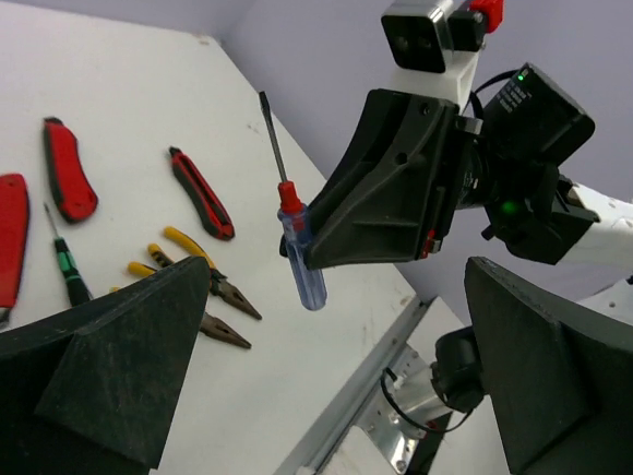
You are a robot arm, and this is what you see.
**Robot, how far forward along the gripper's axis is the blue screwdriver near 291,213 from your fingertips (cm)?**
Approx. 5.4 centimeters.

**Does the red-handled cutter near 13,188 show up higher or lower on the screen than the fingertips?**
Higher.

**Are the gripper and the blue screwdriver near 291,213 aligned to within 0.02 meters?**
No.

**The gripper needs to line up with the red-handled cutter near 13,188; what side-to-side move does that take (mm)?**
Left 321 millimeters.

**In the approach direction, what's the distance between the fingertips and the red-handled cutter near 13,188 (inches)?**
Approx. 7.8 inches.

